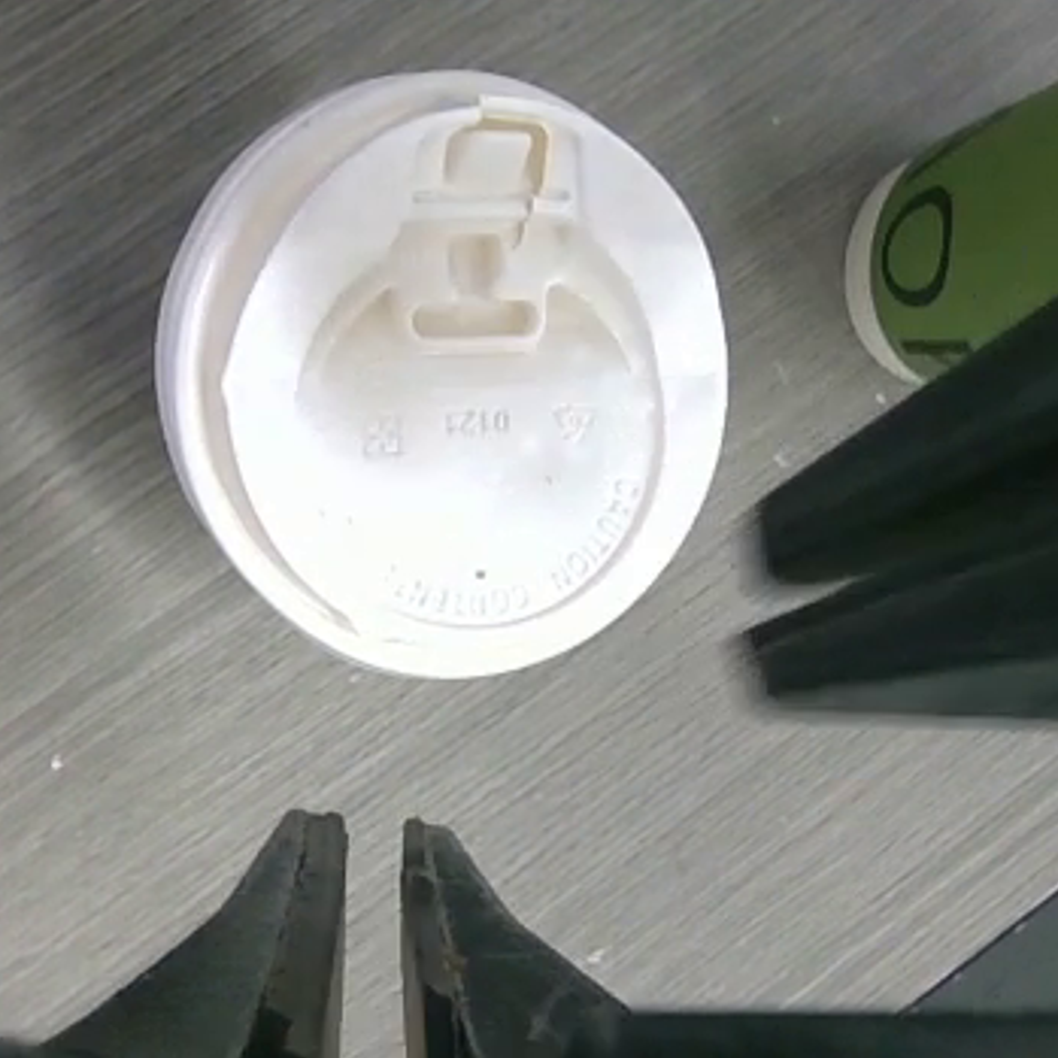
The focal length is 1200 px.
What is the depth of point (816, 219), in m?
0.308
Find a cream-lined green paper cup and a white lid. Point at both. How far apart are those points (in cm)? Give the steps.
Cream-lined green paper cup: at (980, 228), depth ~ 25.7 cm
White lid: at (441, 380), depth ~ 17.5 cm
Gap in the image plane ~ 13.3 cm
Depth gap = 25.7 - 17.5 = 8.2 cm
Total distance = sqrt(gap in the image plane**2 + depth gap**2) = sqrt(13.3**2 + 8.2**2) = 15.6 cm
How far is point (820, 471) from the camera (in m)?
0.097
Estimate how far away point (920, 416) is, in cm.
8.8
